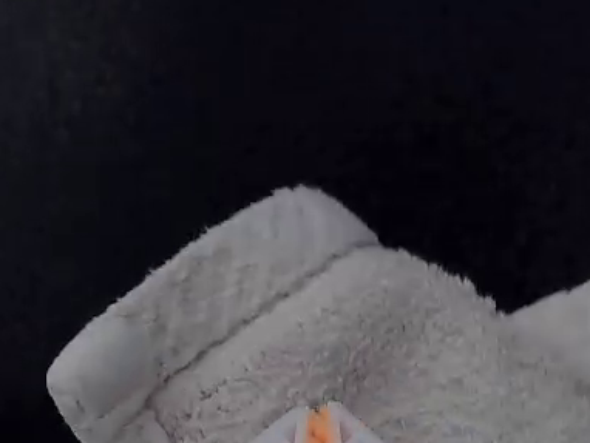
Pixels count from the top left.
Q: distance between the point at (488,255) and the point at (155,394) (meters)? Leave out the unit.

0.087

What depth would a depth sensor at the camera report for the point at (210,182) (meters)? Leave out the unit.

0.234

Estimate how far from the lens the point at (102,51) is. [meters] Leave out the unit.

0.280

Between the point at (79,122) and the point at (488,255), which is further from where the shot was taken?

point at (79,122)

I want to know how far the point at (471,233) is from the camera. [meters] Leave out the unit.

0.197

